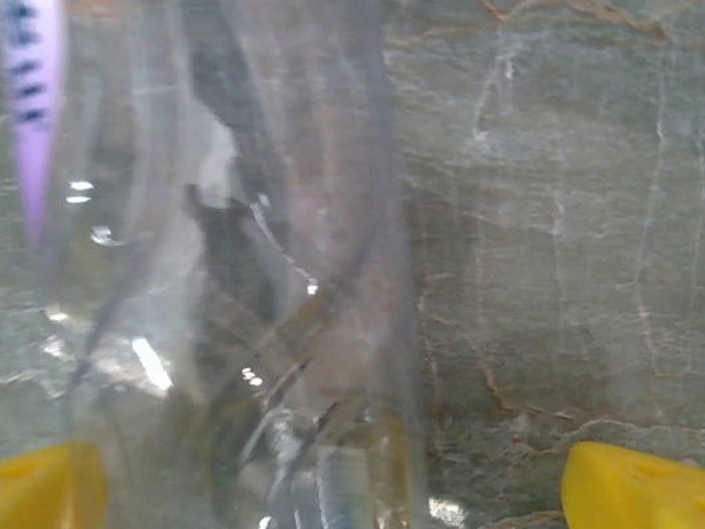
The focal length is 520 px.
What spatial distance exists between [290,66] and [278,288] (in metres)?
0.05

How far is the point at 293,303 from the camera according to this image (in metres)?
0.11

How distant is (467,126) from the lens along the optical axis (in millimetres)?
105

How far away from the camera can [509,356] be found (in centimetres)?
10.8

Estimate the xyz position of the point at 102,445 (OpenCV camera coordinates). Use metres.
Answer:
(-0.056, 0.041, 0.114)

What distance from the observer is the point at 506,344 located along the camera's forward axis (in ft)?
0.35

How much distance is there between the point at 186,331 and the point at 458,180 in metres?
0.06

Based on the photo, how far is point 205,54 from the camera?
10.8cm

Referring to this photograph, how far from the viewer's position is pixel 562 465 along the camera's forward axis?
4.27 inches

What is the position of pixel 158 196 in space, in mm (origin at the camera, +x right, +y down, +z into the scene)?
(-41, -15, 110)

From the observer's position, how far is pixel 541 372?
108 millimetres

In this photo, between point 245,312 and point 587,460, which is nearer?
point 587,460

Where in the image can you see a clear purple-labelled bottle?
(245, 288)

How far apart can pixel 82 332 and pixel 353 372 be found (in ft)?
0.20

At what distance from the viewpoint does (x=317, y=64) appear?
10.7 centimetres

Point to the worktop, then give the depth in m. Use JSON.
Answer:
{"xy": [566, 222], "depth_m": 0.105}
